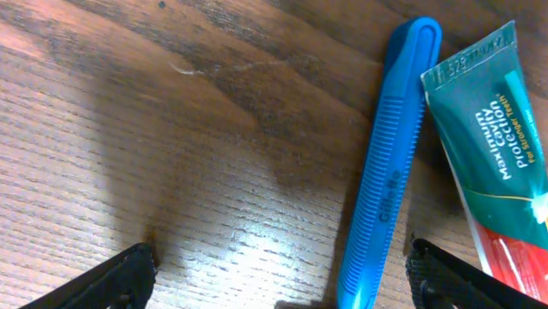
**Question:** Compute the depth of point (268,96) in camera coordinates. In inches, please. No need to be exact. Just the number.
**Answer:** 3

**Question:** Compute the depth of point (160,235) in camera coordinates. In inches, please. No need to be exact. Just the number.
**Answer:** 4

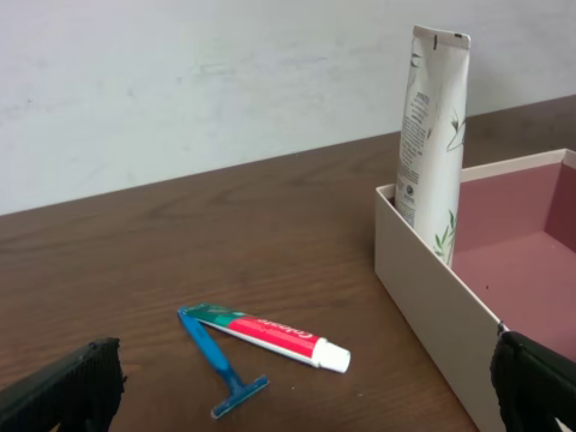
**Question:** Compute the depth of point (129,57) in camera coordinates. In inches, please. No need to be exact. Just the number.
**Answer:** 20

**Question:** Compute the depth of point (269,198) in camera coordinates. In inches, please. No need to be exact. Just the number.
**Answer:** 20

